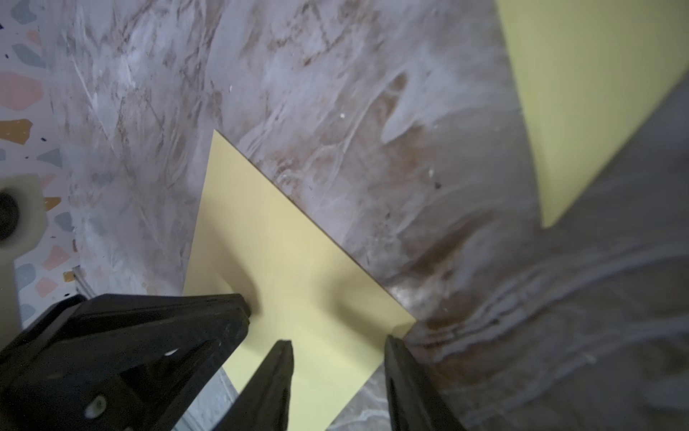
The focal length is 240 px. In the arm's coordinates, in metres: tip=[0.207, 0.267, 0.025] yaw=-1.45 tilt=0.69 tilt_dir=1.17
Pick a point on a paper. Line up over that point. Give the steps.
Paper: at (264, 255)
Where the gripper would land: (357, 335)
Error right in the picture ≈ -0.060 m
Error up in the picture ≈ 0.023 m
Picture right, in the arm's axes = (cos(yaw), sin(yaw)) = (cos(-1.45), sin(-1.45)) = (0.121, -0.993)
Picture up, in the arm's axes = (-sin(yaw), cos(yaw)) = (0.993, 0.121)
Move = error right * picture right + error up * picture up = -0.060 * (0.121, -0.993) + 0.023 * (0.993, 0.121) = (0.016, 0.062) m
Goal = tip + move = (0.207, 0.267) + (0.016, 0.062) = (0.223, 0.329) m
Distance to move = sqrt(0.016^2 + 0.062^2) = 0.064 m
Lined up already (within 0.02 m)? 0.064 >= 0.02, so no
